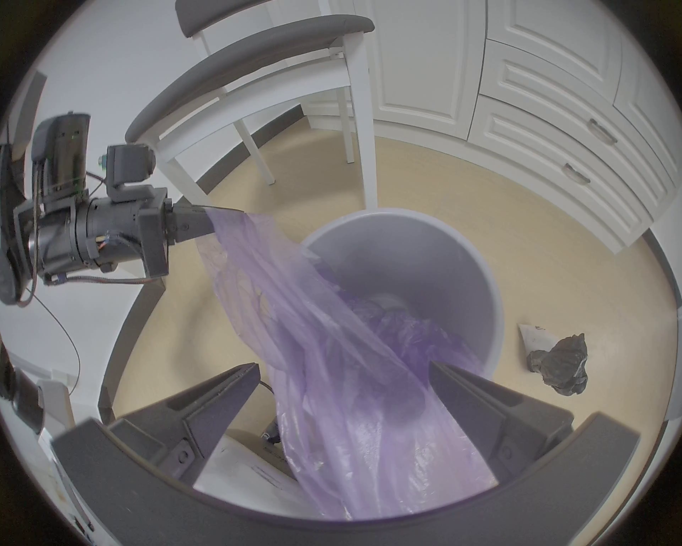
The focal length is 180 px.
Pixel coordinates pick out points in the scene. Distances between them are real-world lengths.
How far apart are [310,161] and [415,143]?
17.63 inches

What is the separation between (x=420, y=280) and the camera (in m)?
0.26

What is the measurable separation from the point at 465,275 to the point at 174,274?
90.5 centimetres

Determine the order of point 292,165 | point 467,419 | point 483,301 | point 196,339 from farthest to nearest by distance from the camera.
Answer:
point 292,165
point 196,339
point 483,301
point 467,419

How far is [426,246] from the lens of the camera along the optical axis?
0.21m

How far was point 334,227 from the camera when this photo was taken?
0.21m

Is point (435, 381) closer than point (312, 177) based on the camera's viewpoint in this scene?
Yes

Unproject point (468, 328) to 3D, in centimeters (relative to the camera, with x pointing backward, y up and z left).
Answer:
(-17.1, -6.0, -13.8)

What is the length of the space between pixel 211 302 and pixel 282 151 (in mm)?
759

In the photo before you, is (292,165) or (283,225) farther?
(292,165)

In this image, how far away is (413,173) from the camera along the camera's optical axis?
0.56 metres

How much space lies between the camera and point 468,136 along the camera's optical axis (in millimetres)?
475

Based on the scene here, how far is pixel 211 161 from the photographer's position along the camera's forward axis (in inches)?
28.81

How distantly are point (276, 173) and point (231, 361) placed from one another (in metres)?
0.71

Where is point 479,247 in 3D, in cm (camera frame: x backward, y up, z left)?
(-40.8, 6.7, -36.0)

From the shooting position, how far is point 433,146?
0.60 meters

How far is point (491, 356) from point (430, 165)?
671 mm

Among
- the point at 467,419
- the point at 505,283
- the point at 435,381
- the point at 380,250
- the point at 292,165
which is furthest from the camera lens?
the point at 292,165

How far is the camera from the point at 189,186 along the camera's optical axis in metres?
0.26

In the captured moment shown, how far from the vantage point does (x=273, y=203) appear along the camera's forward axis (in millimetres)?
618

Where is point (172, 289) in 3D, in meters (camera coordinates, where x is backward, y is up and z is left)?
(-0.556, -0.061, 0.652)

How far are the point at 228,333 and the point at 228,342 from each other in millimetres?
24

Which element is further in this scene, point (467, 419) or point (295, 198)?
point (295, 198)
